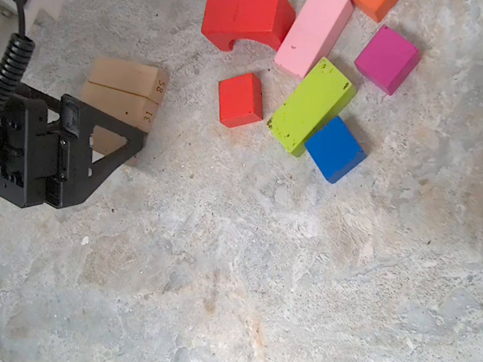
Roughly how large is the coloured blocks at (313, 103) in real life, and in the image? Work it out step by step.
Real size ≈ 6.2 cm
Opposite edges: (278, 142), (342, 72)
Apparent size = sqrt((342 - 278)^2 + (142 - 72)^2) = 95 px
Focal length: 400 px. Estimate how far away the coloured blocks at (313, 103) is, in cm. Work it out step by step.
Depth = focal length * real size / apparent size = 400 * 6.2 / 95 = 26.1 cm
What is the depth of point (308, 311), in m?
0.270
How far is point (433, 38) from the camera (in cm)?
26.5
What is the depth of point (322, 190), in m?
0.279
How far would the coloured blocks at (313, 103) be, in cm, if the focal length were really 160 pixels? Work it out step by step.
Depth = focal length * real size / apparent size = 160 * 6.2 / 95 = 10.4 cm
